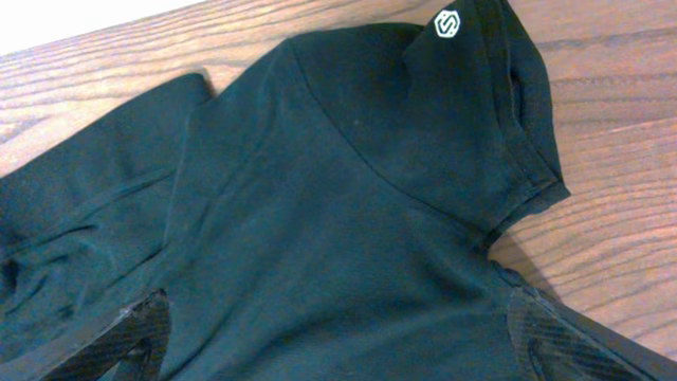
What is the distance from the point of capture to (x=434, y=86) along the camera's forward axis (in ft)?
0.741

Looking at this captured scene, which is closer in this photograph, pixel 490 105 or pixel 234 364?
pixel 490 105

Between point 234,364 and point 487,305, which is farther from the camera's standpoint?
point 234,364

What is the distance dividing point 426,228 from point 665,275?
5.81 inches

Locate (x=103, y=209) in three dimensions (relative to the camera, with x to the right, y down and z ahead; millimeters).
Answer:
(-179, 15, 262)

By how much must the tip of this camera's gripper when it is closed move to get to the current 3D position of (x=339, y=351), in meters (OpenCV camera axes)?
(0.003, 0.073, 0.132)

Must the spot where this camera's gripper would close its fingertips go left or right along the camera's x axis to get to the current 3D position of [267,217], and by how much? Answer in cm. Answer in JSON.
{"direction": "left", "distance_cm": 4.7}

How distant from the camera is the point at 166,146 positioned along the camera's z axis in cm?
26.0

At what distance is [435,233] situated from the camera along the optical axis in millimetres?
223

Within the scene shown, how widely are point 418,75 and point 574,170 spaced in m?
0.120

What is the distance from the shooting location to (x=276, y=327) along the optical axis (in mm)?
233

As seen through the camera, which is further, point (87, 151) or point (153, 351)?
point (87, 151)

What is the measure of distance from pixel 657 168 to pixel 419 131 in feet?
0.497

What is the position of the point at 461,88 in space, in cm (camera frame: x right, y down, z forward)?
(8.1, -6.5, 22.1)

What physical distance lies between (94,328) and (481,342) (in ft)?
0.712

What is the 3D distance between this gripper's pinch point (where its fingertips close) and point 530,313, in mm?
50

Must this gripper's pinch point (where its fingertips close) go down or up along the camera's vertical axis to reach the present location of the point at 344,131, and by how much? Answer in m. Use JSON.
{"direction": "up", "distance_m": 0.073}

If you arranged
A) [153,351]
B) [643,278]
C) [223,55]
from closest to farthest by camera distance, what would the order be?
[153,351], [643,278], [223,55]

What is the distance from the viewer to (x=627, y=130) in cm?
22.0

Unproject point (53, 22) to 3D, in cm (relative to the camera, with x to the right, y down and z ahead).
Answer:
(-23.9, -14.1, 28.8)

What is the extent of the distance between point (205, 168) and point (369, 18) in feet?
0.529

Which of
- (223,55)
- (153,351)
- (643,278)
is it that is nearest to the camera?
(153,351)

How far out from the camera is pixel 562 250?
219 millimetres

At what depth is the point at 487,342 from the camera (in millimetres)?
217

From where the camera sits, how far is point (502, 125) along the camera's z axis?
0.213 meters

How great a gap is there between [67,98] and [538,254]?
376 mm

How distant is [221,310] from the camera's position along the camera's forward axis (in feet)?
0.788
